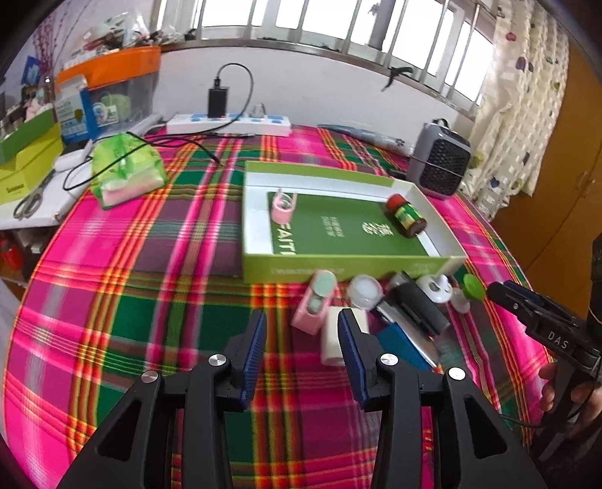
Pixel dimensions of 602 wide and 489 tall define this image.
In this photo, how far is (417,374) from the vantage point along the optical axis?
65mm

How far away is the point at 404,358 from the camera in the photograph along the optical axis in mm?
145

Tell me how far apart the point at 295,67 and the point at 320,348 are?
2.199 ft

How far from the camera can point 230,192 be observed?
0.26 m

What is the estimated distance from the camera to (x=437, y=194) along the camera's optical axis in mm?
361

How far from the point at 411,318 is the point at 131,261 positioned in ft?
0.83

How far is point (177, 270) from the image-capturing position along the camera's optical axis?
176 millimetres

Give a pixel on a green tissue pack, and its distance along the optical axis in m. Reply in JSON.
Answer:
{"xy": [126, 173], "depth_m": 0.195}

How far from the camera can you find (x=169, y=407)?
6.0 centimetres

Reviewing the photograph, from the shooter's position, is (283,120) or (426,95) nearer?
(283,120)

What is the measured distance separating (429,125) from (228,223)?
35.1cm

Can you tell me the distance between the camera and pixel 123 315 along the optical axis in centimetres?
13.8

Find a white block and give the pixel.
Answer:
(333, 339)

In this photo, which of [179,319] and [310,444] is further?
[179,319]

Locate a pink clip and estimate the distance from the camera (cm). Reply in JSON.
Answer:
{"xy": [283, 206], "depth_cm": 23.7}

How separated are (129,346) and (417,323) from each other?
0.750 ft

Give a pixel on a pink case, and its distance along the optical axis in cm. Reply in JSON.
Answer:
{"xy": [314, 307], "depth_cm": 15.8}

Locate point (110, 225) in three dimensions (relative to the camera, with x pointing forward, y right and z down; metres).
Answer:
(0.191, -0.208, -0.033)

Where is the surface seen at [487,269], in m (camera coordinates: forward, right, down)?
(0.267, 0.286, 0.021)

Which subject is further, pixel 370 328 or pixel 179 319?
pixel 370 328

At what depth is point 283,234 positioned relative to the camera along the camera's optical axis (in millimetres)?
225

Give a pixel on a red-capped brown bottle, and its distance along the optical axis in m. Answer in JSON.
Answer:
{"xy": [407, 217], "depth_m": 0.252}

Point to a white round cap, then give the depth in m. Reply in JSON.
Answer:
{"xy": [364, 292], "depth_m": 0.178}
